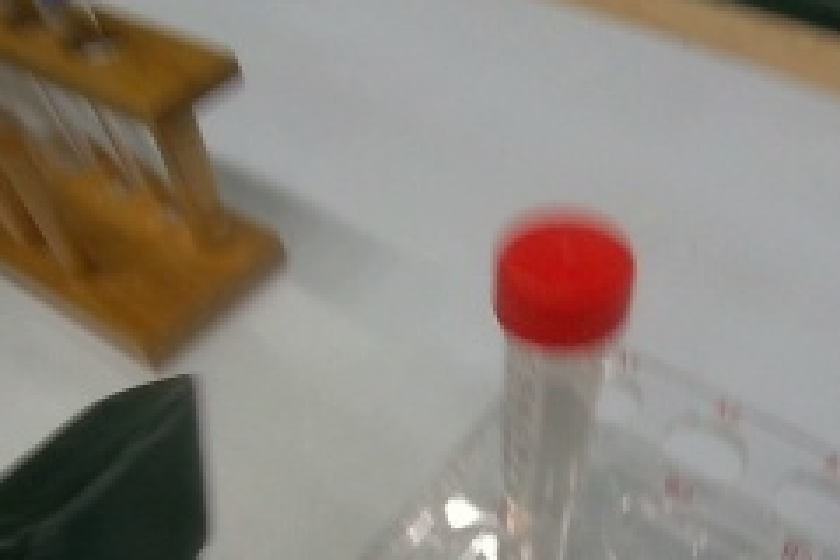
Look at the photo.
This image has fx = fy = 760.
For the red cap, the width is 2cm.
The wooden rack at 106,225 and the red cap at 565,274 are 24cm apart.
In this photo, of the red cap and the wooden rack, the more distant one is the wooden rack.
